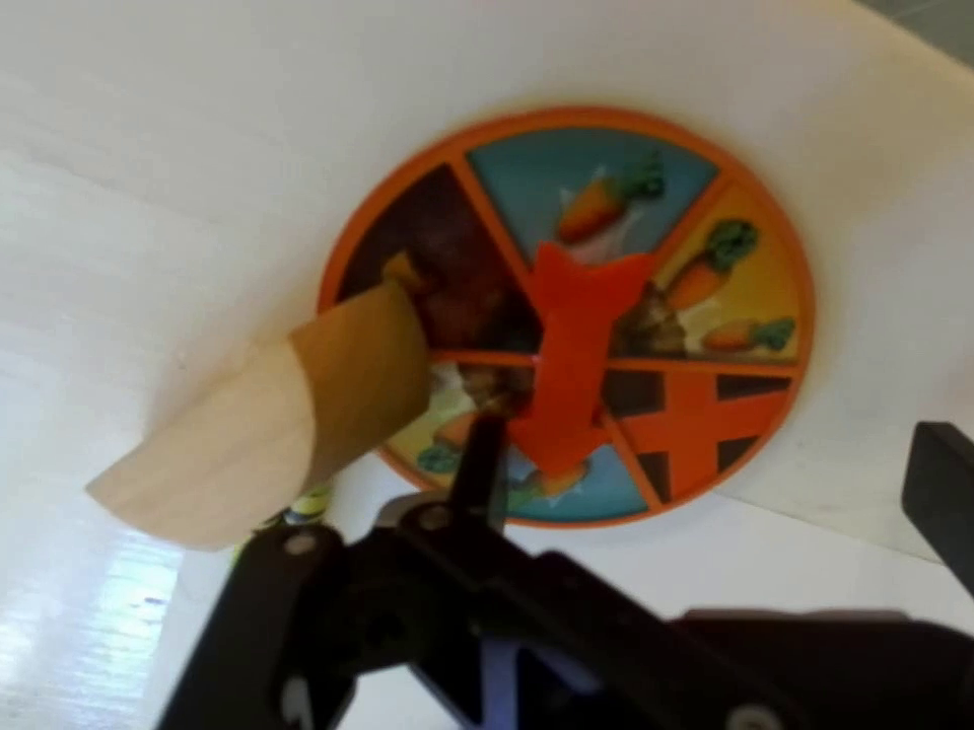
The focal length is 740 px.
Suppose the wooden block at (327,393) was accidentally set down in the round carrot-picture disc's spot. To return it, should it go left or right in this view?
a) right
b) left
b) left
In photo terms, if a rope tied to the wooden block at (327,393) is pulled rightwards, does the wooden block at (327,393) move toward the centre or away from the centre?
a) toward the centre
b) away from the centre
a) toward the centre
